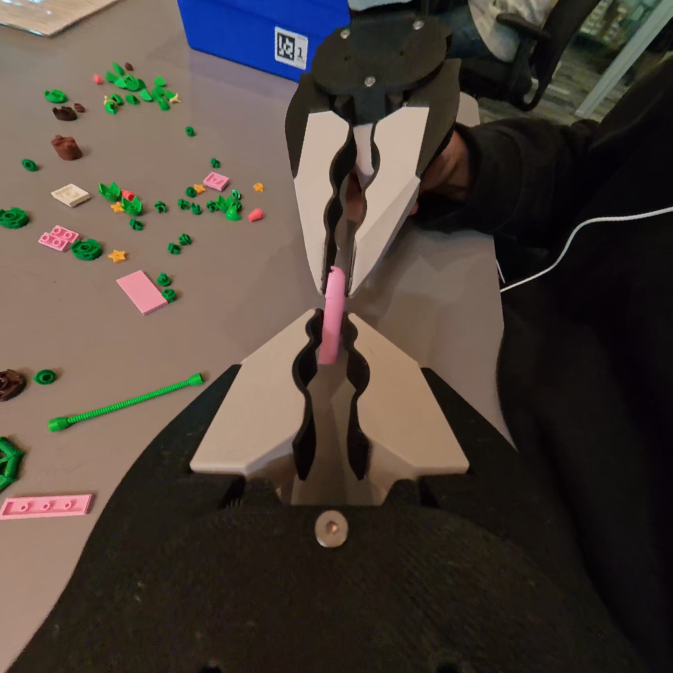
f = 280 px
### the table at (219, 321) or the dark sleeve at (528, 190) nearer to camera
It looks like the table is nearer.

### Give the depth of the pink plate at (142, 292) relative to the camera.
Depth: 182mm.

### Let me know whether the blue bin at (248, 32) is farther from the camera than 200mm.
yep

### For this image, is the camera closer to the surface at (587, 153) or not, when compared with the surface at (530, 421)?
nope

